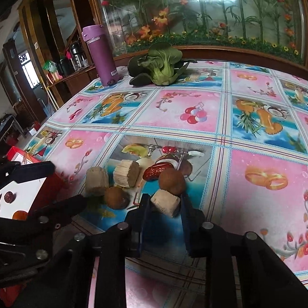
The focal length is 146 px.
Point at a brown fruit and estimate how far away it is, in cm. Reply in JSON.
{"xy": [172, 181], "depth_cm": 12.1}
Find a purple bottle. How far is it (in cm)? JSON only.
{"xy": [101, 59], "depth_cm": 33.4}
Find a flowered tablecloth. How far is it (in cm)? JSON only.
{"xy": [273, 189], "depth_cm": 11.6}
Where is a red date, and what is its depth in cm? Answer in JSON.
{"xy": [157, 171], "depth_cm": 13.8}
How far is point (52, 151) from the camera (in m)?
0.23
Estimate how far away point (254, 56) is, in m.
0.71
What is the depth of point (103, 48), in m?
0.31
